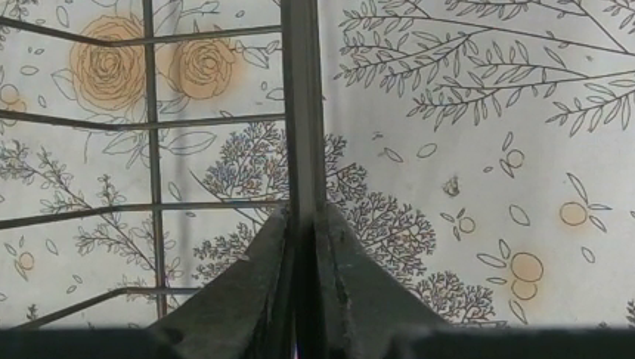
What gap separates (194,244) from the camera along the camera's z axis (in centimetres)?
25.3

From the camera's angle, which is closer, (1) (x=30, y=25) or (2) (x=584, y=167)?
(2) (x=584, y=167)

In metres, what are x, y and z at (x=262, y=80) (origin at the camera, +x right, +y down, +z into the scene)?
(-0.021, -0.038, 0.243)

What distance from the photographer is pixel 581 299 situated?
21.9 centimetres

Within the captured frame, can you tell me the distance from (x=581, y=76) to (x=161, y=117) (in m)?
0.16

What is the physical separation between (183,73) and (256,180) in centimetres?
5.2

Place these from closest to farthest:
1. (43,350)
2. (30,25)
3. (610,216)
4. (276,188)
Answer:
(43,350) < (610,216) < (276,188) < (30,25)

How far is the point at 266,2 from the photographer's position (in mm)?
241

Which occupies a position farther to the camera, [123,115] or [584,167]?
[123,115]

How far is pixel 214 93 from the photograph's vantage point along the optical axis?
0.814ft

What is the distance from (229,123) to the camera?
247mm

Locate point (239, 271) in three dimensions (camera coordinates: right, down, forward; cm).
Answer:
(-1.2, 1.4, 10.1)

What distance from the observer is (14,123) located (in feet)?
0.89

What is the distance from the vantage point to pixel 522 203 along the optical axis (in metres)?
0.22

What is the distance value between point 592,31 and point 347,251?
0.15m

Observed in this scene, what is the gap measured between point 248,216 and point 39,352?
214 mm

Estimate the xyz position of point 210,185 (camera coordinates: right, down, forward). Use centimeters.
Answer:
(-4.2, 0.2, 25.0)

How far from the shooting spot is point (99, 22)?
259 mm

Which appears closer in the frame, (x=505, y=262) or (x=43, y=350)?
(x=43, y=350)

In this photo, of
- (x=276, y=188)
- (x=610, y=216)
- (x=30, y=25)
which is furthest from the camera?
(x=30, y=25)

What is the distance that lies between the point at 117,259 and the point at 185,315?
0.622 feet

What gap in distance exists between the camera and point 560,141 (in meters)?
0.22
